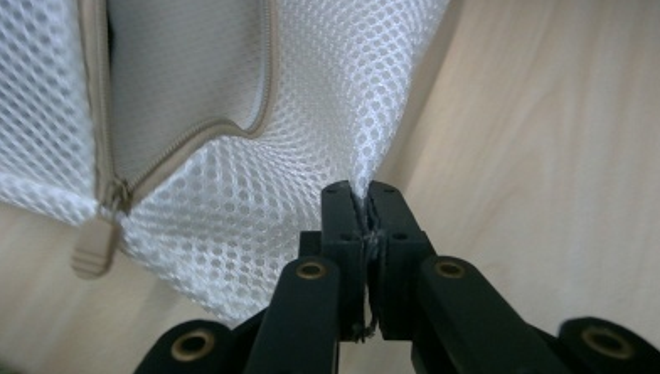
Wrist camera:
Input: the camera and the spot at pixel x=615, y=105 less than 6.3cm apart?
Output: no
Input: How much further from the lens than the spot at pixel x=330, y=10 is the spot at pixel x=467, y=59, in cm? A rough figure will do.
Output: 3cm
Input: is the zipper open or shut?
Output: The zipper is open.
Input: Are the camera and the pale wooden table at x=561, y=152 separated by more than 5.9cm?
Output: yes
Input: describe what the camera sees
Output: A black two-fingered gripper is at the edge of a white mesh bag with a beige zipper, lying on a pale wood-grain surface.
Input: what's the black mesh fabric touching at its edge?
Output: it's white mesh, touching the gripper
